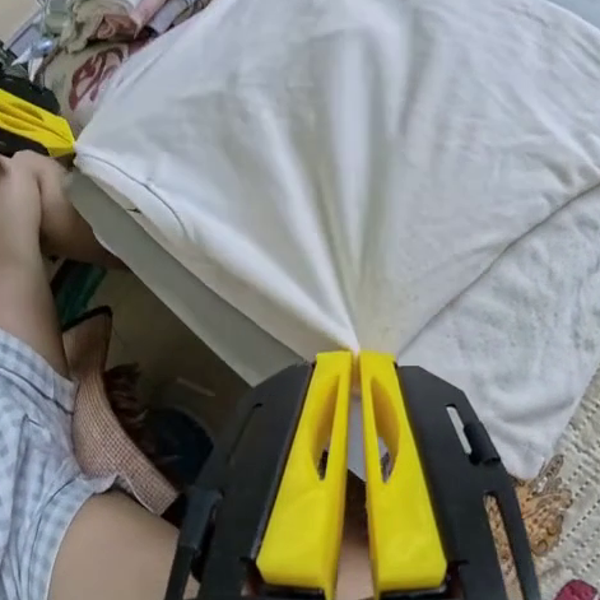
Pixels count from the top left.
the spot at pixel [103, 426] further than 40 centimeters from cam
Yes or no? -> Yes.
What distance separates the spot at pixel [547, 219] from the spot at pixel [103, 426]? -> 61.5 centimeters.
Depth to the spot at pixel [399, 563], please. -> 5.2 centimeters.
Camera-to-spot at pixel [556, 390] range? -> 18.7 centimeters.
Distance from the spot at pixel [107, 277] to the spot at pixel [82, 361]? -> 66.9 centimeters.
